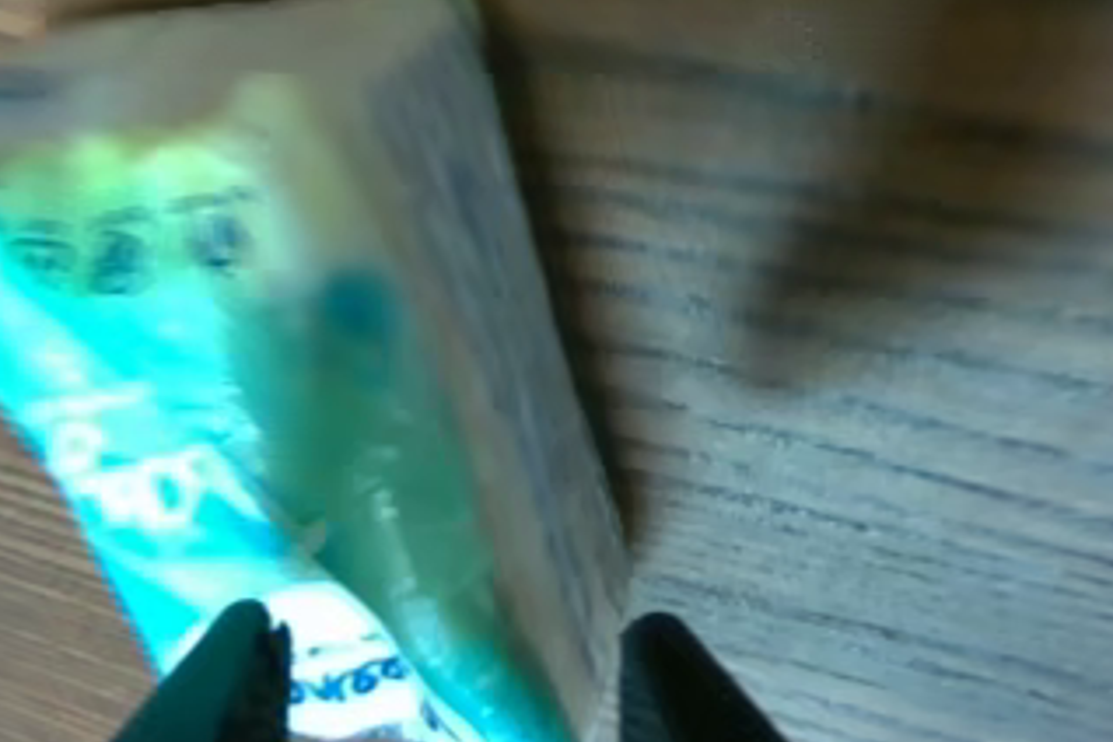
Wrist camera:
The object referred to as the teal packet located at (194, 215) is roughly 69 mm long.
The range from the camera to the teal packet located at (194, 215) is 82 mm.
The teal packet located at (194, 215) has a width of 47 mm.
